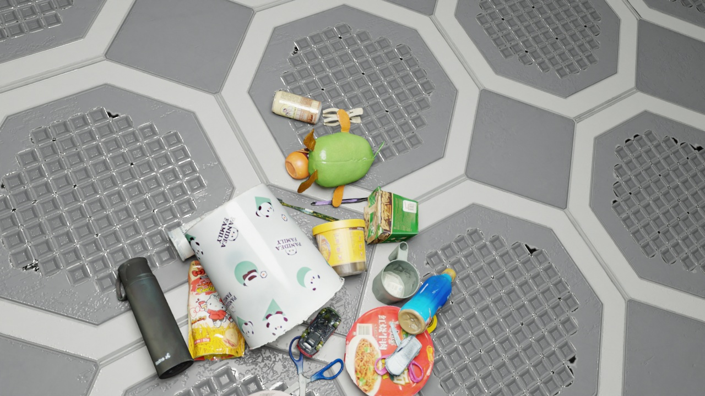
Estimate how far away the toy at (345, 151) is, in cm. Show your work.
Opposite edges: (349, 128), (297, 190)
Physical span ≈ 18.8 cm
Span in the image = √((349 - 297)² + (190 - 128)²) = 81 px
Focal length ≈ 510 px
Depth = focal length × physical span / span in the image = 510 × 18.8 / 81 = 118.4 cm
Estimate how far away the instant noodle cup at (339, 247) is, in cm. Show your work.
Opposite edges: (341, 219), (341, 276)
Physical span ≈ 12.6 cm
Span in the image = 276 - 219 = 57 px
Depth = focal length × physical span / span in the image = 510 × 12.6 / 57 = 112.7 cm
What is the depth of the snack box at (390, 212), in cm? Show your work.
Opposite edges: (378, 186), (378, 243)
Physical span ≈ 13.0 cm
Span in the image = 243 - 186 = 57 px
Depth = focal length × physical span / span in the image = 510 × 13.0 / 57 = 116.3 cm
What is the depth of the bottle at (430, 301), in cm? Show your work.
Opposite edges: (451, 268), (404, 331)
Physical span ≈ 17.1 cm
Span in the image = √((451 - 404)² + (331 - 268)²) = 79 px
Depth = focal length × physical span / span in the image = 510 × 17.1 / 79 = 110.4 cm
